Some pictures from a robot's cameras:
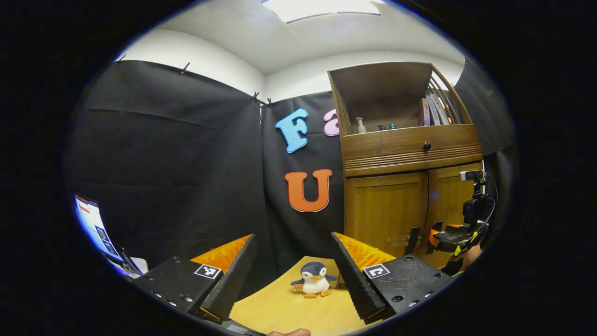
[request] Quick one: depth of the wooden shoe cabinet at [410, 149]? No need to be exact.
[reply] 14 inches
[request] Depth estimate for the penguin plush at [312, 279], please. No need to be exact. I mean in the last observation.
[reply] 15 inches
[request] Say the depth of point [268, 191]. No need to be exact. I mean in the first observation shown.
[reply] 38 inches
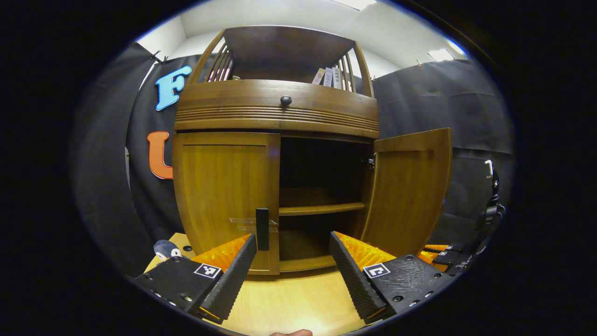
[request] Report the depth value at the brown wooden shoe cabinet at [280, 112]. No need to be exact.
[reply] 12 inches
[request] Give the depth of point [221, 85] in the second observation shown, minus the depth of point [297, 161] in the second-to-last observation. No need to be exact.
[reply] -27 inches
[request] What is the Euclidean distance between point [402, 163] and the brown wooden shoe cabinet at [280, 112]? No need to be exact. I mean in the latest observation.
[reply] 12 inches
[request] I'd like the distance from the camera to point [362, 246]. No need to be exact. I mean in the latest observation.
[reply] 4 inches
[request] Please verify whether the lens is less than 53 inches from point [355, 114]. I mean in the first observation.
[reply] yes
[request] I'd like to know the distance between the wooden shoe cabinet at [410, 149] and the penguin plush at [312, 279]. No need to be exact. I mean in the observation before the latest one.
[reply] 23 inches
